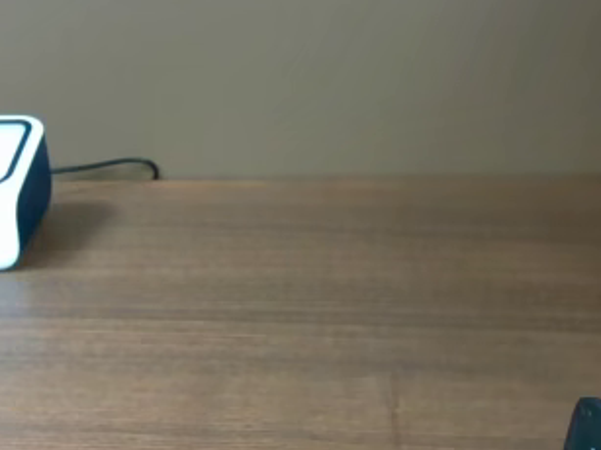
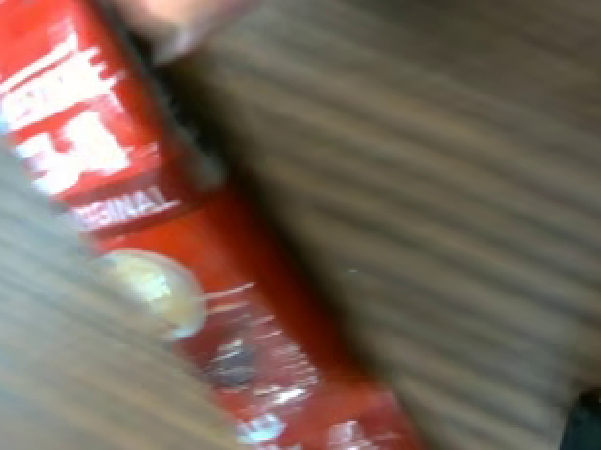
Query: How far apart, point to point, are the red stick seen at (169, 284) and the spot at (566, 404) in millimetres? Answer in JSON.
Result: {"value_mm": 61}
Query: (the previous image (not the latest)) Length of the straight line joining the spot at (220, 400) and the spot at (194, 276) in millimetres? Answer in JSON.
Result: {"value_mm": 133}
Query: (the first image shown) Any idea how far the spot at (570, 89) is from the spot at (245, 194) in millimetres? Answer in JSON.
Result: {"value_mm": 319}
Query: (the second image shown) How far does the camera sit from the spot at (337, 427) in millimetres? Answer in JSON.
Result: {"value_mm": 104}
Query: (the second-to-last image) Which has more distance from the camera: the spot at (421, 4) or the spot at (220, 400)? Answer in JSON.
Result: {"value": "spot at (421, 4)"}
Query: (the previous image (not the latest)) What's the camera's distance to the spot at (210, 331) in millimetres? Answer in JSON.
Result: {"value_mm": 418}
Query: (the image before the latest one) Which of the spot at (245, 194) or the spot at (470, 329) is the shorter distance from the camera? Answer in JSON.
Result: {"value": "spot at (470, 329)"}
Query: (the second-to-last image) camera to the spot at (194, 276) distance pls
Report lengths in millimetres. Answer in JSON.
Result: {"value_mm": 475}
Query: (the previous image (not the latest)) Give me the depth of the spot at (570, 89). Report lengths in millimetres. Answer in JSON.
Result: {"value_mm": 601}
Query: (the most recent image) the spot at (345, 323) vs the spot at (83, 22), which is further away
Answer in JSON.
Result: {"value": "spot at (345, 323)"}
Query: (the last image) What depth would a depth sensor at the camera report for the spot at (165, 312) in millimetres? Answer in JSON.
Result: {"value_mm": 92}
